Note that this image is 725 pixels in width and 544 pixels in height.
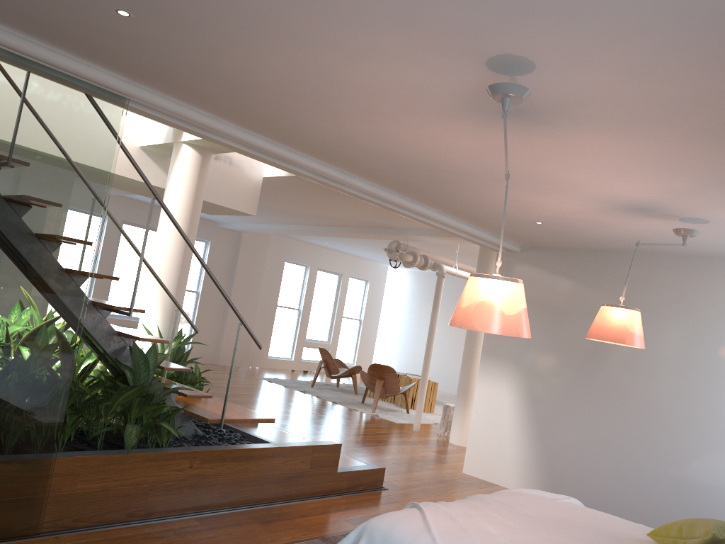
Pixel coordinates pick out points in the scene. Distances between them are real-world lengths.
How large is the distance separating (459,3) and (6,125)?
85.6 inches

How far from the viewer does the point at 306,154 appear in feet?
13.5

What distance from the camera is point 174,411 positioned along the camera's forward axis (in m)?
3.92

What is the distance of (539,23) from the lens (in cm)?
195

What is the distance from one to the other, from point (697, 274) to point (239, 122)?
3.94 m

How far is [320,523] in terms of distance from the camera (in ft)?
13.4

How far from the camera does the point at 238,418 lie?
14.2ft

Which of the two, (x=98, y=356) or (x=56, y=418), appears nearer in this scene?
(x=56, y=418)

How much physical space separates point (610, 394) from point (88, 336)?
4.26m

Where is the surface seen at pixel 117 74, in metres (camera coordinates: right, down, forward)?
(-1.23, -0.99, 3.15)

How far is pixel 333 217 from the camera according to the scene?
8894 mm

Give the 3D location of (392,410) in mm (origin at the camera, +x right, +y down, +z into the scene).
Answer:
(477, 2196, 9961)

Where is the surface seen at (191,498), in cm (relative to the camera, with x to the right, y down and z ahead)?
(-105, 140, 387)

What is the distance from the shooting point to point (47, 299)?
3090mm

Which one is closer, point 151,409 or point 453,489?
point 151,409

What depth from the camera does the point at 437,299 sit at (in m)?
8.52

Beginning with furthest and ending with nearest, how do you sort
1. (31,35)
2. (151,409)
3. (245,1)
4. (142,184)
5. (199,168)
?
(142,184) → (199,168) → (151,409) → (31,35) → (245,1)

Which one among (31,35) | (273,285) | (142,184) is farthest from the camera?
(273,285)

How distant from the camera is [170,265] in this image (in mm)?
5270

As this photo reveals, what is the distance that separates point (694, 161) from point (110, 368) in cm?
359

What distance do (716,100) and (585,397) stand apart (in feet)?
12.7

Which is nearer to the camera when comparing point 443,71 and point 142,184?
point 443,71

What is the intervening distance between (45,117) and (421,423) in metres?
7.22
